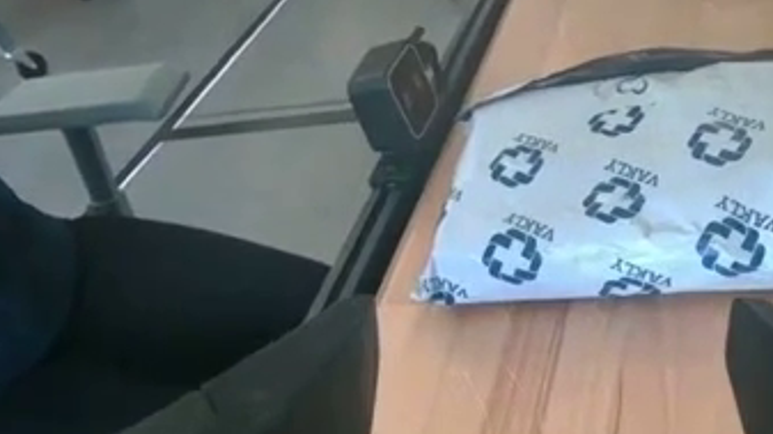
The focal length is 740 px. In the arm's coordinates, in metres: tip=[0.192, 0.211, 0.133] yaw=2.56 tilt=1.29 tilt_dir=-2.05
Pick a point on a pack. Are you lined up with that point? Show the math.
Pack: at (666, 205)
Spot straight below the gripper: below the picture
Gap right in the picture ≈ 0.028 m
Gap up in the picture ≈ 0.151 m
Picture right, in the arm's axes = (cos(yaw), sin(yaw)) = (cos(2.56), sin(2.56)) = (-0.836, 0.549)
Picture up, in the arm's axes = (-sin(yaw), cos(yaw)) = (-0.549, -0.836)
Move = gap right × picture right + gap up × picture up = 0.028 × (-0.836, 0.549) + 0.151 × (-0.549, -0.836) = (-0.106, -0.111) m
New position = tip + move = (0.192, 0.211) + (-0.106, -0.111) = (0.086, 0.100) m
Distance to move = √((-0.106)² + (-0.111)²) = 0.153 m
Lined up (within 0.02 m)? 0.153 ≥ 0.02, so no
